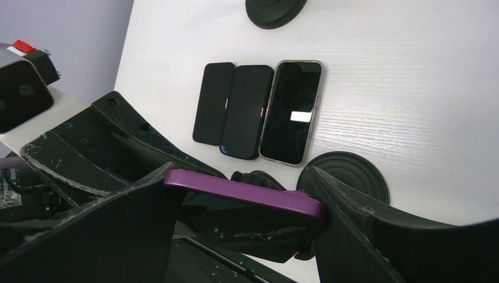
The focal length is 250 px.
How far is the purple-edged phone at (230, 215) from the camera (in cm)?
10.8
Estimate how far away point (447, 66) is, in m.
0.28
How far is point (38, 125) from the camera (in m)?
0.18
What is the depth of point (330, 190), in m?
0.11
